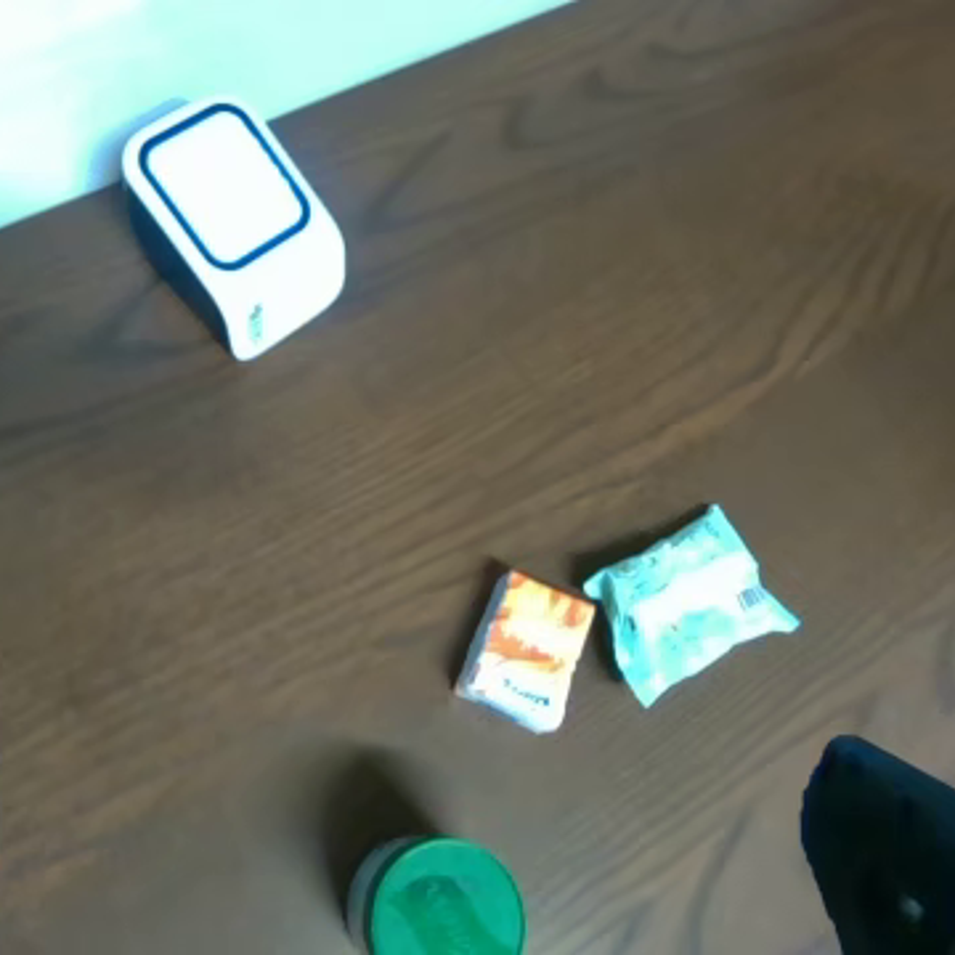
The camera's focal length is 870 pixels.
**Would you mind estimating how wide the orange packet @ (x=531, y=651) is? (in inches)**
2.3 inches wide.

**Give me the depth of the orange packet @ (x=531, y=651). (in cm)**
Looks like 45.8 centimetres.

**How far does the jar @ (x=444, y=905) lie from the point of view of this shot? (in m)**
Its depth is about 0.357 metres.

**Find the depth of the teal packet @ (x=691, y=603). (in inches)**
Around 19.3 inches.

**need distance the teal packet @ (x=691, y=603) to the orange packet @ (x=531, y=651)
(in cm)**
Estimated: 10.3 centimetres.

